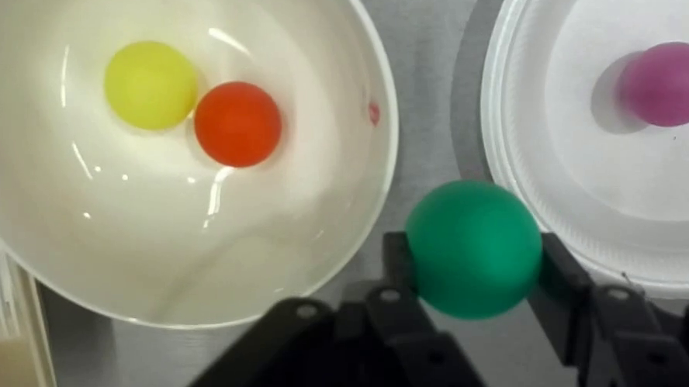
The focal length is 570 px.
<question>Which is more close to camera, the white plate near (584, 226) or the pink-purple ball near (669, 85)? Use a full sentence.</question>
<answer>In this photo, of the white plate near (584, 226) and the pink-purple ball near (669, 85), the one closer to the camera is the pink-purple ball.</answer>
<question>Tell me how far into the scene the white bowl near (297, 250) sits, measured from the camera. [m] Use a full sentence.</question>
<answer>The z-distance from the camera to the white bowl near (297, 250) is 0.264 m.</answer>
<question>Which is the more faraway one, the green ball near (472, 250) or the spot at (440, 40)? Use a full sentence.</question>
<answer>Seen from the camera, of the green ball near (472, 250) and the spot at (440, 40) the further one is the spot at (440, 40).</answer>
